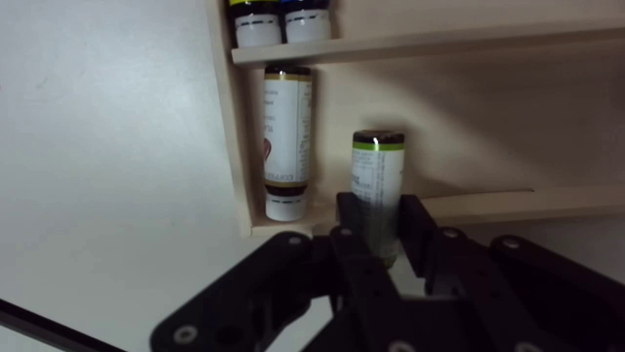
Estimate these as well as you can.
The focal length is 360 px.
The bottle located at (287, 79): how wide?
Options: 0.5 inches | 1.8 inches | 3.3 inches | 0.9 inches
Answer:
0.9 inches
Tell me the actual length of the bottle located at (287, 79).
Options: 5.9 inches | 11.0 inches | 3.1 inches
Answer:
3.1 inches
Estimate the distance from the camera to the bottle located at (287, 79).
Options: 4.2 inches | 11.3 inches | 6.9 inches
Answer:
6.9 inches
